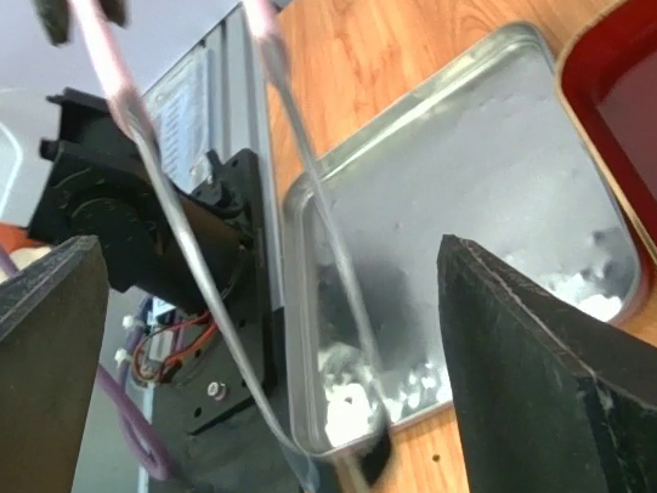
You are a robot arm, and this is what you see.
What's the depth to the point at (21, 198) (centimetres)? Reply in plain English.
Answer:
Its depth is about 39.5cm.
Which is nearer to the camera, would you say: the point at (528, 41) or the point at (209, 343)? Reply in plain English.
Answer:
I'd say the point at (528, 41).
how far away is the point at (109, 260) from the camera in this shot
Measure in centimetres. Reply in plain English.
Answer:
The depth is 42.8cm.
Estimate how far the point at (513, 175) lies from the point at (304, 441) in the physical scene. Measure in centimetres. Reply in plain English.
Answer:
I get 16.3cm.
